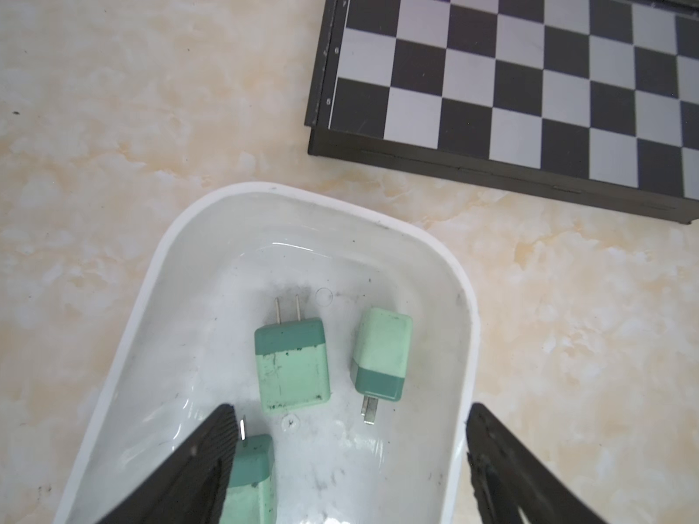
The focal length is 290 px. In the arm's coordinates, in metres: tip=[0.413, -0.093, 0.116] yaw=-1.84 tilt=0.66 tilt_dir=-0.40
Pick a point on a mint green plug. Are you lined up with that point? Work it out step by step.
Mint green plug: pixel (250, 506)
Where the gripper would land, going straight down: (339, 367)
Error right in the picture ≈ -0.048 m
Error up in the picture ≈ -0.061 m
Picture right, in the arm's axes = (cos(yaw), sin(yaw)) = (cos(-1.84), sin(-1.84)) = (-0.266, -0.964)
Picture up, in the arm's axes = (-sin(yaw), cos(yaw)) = (0.964, -0.266)
Move = error right · picture right + error up · picture up = -0.048 · (-0.266, -0.964) + (-0.061) · (0.964, -0.266) = (-0.046, 0.062) m
Target = tip + move = (0.413, -0.093) + (-0.046, 0.062) = (0.367, -0.031) m
Length of the move = √((-0.046)² + 0.062²) = 0.077 m
Lined up (within 0.02 m)? 0.077 ≥ 0.02, so no
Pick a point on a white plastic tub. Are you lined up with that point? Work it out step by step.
White plastic tub: pixel (262, 243)
Where the gripper would land, going straight down: (339, 367)
Error right in the picture ≈ -0.054 m
Error up in the picture ≈ 0.079 m
Picture right, in the arm's axes = (cos(yaw), sin(yaw)) = (cos(-1.84), sin(-1.84)) = (-0.266, -0.964)
Picture up, in the arm's axes = (-sin(yaw), cos(yaw)) = (0.964, -0.266)
Move = error right · picture right + error up · picture up = -0.054 · (-0.266, -0.964) + 0.079 · (0.964, -0.266) = (0.091, 0.031) m
Target = tip + move = (0.413, -0.093) + (0.091, 0.031) = (0.504, -0.062) m
Length of the move = √(0.091² + 0.031²) = 0.096 m
Lined up (within 0.02 m)? 0.096 ≥ 0.02, so no
